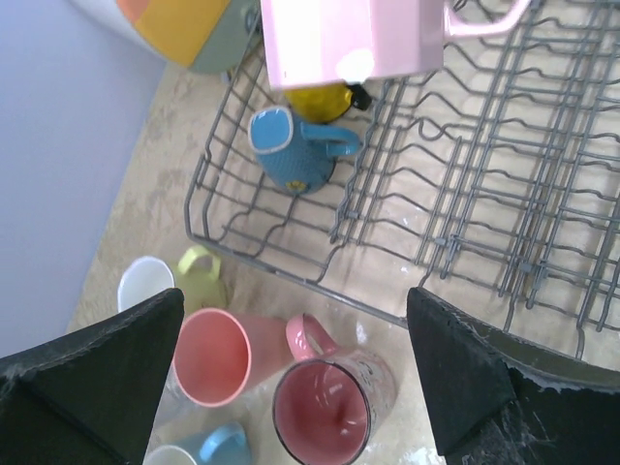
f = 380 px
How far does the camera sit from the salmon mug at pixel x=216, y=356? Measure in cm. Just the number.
40.5
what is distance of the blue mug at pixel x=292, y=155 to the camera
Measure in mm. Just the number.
394
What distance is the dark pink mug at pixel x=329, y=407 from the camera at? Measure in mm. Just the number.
403
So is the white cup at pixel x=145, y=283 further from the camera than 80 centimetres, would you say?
nope
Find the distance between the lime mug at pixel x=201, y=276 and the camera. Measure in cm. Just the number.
43.9
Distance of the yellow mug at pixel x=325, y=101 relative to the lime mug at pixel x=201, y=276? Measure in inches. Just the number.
9.9
